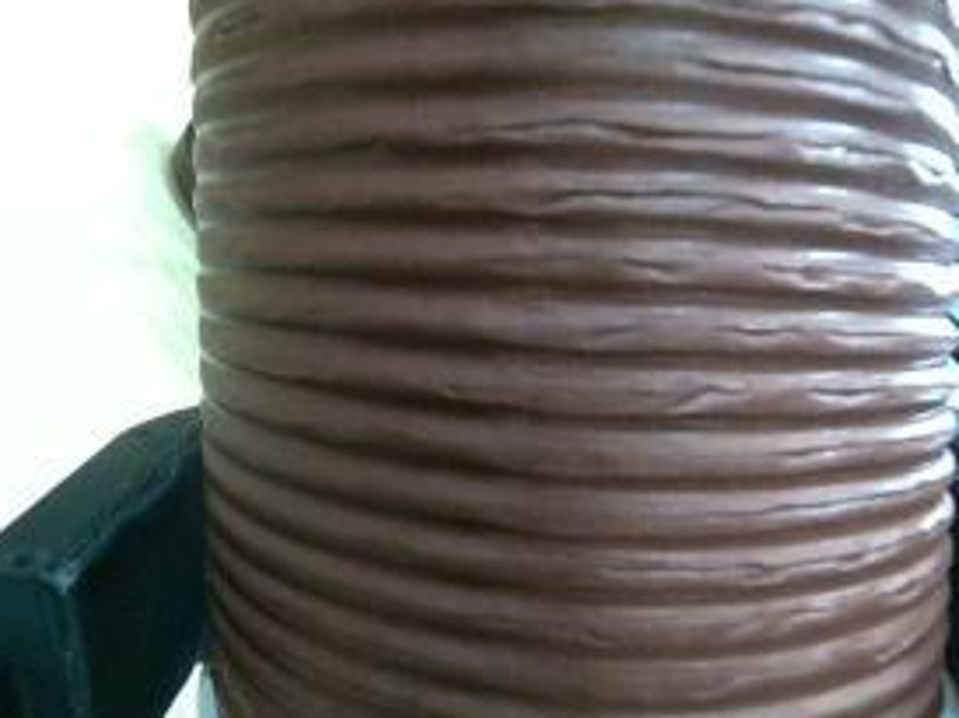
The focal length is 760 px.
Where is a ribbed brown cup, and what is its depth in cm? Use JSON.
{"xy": [582, 197], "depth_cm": 4.8}
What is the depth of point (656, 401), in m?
0.050
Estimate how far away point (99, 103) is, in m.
0.260
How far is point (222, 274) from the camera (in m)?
0.061
